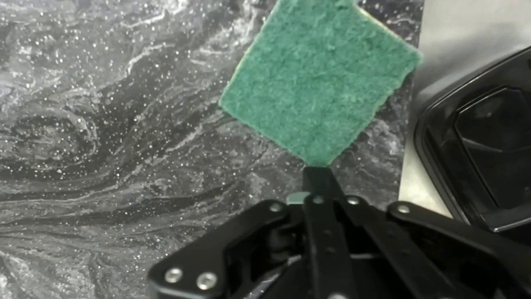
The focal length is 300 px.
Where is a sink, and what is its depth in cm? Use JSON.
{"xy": [418, 187], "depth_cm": 30.7}
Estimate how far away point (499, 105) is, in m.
0.28
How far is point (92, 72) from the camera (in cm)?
18.4
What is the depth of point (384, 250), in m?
0.09
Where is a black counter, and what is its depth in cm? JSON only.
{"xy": [103, 166], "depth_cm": 21.3}
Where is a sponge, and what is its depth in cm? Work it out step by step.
Position in the image: (319, 83)
Edges: (258, 34), (376, 111)
Size in pixels = sqrt((376 - 258)^2 + (111 - 34)^2) = 141 px
Actual size ≈ 7.4 cm
Depth = focal length * actual size / size in pixels = 300 * 7.4 / 141 = 15.7 cm
